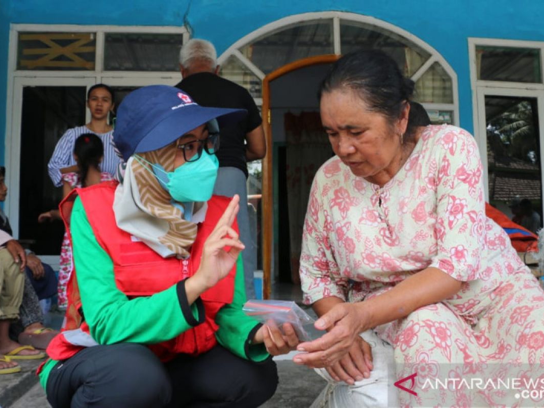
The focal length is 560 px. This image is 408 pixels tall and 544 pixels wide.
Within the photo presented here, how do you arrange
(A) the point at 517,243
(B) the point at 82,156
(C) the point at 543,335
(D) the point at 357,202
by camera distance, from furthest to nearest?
1. (B) the point at 82,156
2. (A) the point at 517,243
3. (D) the point at 357,202
4. (C) the point at 543,335

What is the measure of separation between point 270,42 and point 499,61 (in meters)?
2.33

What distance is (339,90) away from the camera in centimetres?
167

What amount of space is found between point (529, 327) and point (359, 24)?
4460mm

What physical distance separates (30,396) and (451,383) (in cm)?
207

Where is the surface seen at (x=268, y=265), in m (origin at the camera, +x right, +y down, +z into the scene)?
(-0.03, 0.59, 5.28)

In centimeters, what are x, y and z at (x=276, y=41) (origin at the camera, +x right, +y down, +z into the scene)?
(4, -159, 543)

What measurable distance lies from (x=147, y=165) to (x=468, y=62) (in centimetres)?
472

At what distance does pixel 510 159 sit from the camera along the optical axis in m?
5.69

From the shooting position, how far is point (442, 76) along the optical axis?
555 cm

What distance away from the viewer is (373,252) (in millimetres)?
1753

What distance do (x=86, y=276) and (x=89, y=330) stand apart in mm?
151

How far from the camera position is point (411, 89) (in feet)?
5.82

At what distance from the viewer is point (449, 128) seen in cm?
181

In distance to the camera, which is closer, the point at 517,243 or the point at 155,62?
the point at 517,243

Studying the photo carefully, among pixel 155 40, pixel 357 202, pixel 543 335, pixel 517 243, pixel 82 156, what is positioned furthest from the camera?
pixel 155 40

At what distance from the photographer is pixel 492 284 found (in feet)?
5.80

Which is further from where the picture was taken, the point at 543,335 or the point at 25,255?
the point at 25,255

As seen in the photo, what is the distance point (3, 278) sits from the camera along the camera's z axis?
3.14 meters

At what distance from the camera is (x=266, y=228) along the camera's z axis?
531 centimetres

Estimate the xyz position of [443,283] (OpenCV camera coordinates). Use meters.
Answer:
(0.50, 0.23, 1.63)

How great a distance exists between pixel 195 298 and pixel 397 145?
0.81 meters

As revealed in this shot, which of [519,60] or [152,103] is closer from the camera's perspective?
[152,103]
